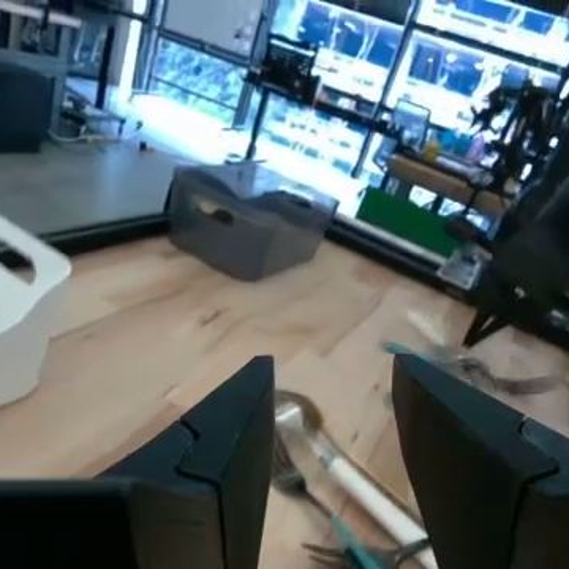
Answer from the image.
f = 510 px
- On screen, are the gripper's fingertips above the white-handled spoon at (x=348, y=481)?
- Yes
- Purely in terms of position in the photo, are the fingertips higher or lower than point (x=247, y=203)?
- Lower
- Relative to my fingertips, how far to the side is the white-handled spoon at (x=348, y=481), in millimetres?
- Right by 29 mm
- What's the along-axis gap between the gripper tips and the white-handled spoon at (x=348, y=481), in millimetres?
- 167 mm
